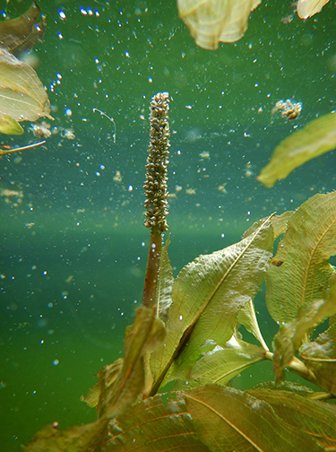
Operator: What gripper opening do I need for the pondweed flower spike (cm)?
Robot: 0.9 centimeters
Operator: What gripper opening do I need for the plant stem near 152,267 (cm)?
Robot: 0.5 centimeters
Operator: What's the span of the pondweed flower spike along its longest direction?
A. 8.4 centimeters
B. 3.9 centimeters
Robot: A
